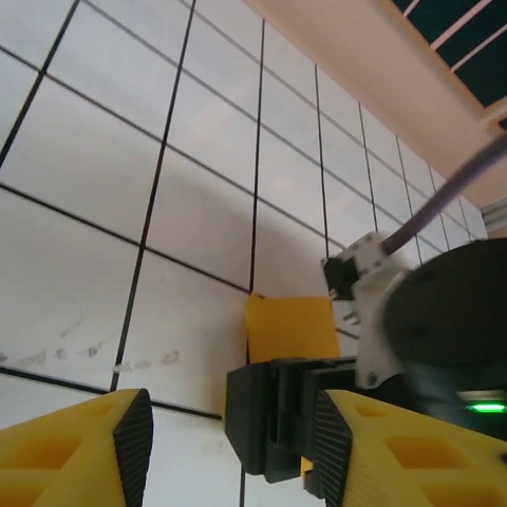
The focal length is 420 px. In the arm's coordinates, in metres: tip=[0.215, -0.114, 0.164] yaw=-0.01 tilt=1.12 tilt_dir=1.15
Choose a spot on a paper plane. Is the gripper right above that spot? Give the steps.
Paper plane: at (289, 326)
Spot straight below the gripper: (23, 449)
Gap right in the picture ≈ 0.171 m
Gap up in the picture ≈ 0.097 m
Picture right, in the arm's axes = (cos(yaw), sin(yaw)) = (cos(-0.01), sin(-0.01)) = (1.000, -0.010)
Picture up, in the arm's axes = (-sin(yaw), cos(yaw)) = (0.010, 1.000)
Move = gap right * picture right + gap up * picture up = 0.171 * (1.000, -0.010) + 0.097 * (0.010, 1.000) = (0.172, 0.095) m
Goal = tip + move = (0.215, -0.114) + (0.172, 0.095) = (0.387, -0.019) m
Distance to move = sqrt(0.172^2 + 0.095^2) = 0.196 m
Lined up (within 0.02 m)? 0.196 >= 0.02, so no
